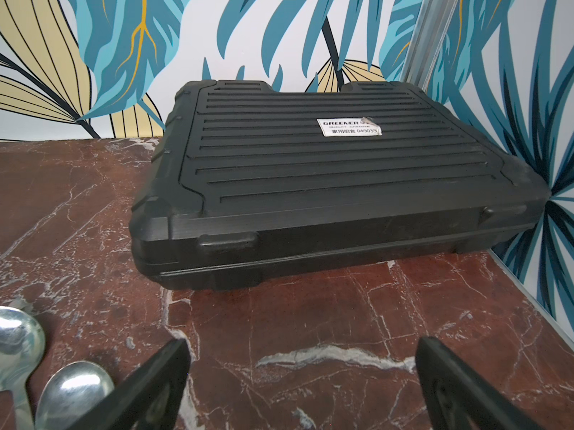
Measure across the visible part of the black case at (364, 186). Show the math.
Physical size ≈ 34.6 cm
Edge pixels: (146, 184), (548, 188)
Apparent size = √((548 − 146)² + (188 − 184)²) = 402 px
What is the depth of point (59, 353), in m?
0.170
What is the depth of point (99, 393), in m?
0.148
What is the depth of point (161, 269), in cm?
16.9
